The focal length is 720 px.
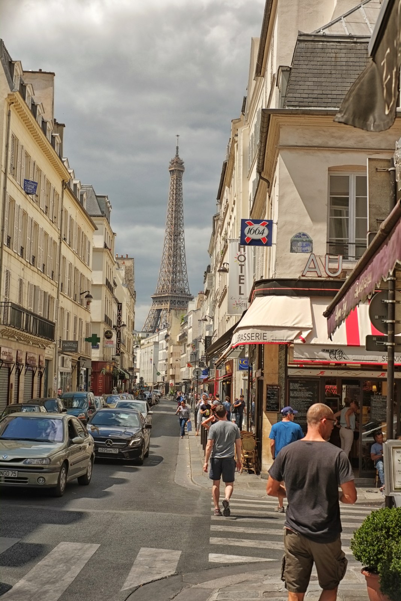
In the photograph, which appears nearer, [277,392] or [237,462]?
[237,462]

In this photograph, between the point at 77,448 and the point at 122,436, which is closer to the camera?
the point at 77,448

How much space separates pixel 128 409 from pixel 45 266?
21553 millimetres

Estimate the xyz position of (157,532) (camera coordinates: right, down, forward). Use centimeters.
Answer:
(-55, 297, 923)

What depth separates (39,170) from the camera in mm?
38969

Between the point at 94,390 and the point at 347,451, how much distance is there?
173 ft

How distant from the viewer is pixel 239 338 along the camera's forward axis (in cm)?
1561

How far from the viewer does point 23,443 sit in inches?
491

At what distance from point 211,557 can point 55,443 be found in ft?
17.8

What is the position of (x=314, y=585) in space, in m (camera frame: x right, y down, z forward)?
(1.12, 2.80, 7.08)

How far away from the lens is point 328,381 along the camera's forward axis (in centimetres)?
1623

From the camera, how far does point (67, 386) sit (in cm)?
5000

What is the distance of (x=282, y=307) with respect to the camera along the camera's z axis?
15.6 m

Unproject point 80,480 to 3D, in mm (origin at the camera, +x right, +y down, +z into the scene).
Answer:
(-2276, 3403, 13648)

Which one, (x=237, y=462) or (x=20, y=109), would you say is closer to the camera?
(x=237, y=462)

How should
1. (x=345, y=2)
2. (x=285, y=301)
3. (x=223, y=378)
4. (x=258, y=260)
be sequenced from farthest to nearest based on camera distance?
(x=223, y=378)
(x=258, y=260)
(x=345, y=2)
(x=285, y=301)

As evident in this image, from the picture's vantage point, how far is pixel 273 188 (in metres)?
18.5

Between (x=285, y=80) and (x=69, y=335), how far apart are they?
114 feet

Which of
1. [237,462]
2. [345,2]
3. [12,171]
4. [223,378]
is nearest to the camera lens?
[237,462]

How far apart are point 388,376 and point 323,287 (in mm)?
8954

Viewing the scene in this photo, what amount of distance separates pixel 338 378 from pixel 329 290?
205cm

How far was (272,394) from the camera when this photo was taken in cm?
1633

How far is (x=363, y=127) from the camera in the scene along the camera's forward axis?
3881 mm
